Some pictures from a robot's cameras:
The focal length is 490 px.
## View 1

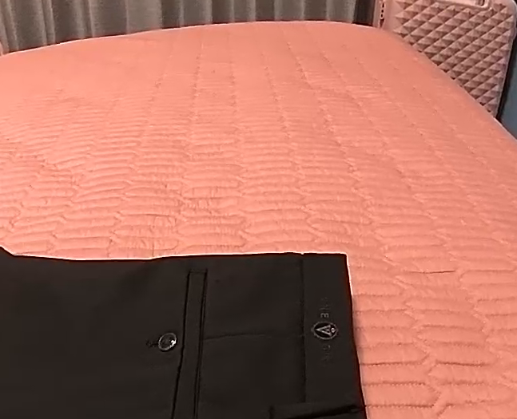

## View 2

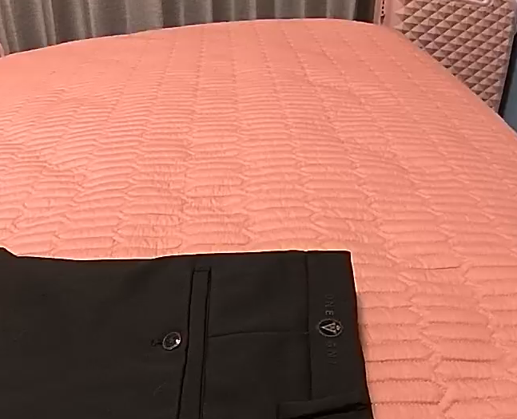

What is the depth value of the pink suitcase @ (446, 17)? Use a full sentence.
The pink suitcase @ (446, 17) has a depth from the camera of 49.8 inches.
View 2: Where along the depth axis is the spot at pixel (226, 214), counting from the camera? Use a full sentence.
The scene depth at the spot at pixel (226, 214) is 18.8 inches.
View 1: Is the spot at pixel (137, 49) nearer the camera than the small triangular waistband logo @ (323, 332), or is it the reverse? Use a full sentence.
In the depth comparison of the spot at pixel (137, 49) and the small triangular waistband logo @ (323, 332), the closer one is the small triangular waistband logo @ (323, 332).
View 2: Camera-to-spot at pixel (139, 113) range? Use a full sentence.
The distance from the camera to the spot at pixel (139, 113) comes out to 27.7 inches.
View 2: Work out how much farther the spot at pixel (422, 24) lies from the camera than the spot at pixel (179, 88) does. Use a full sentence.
How much farther the spot at pixel (422, 24) is than the spot at pixel (179, 88) from the camera: 19.8 inches.
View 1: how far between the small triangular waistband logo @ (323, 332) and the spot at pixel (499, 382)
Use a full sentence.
The real-world distance between the small triangular waistband logo @ (323, 332) and the spot at pixel (499, 382) is approximately 5.6 inches.
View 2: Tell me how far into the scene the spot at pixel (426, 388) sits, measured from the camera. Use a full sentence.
The spot at pixel (426, 388) lies at roughly 11.9 inches from the camera.
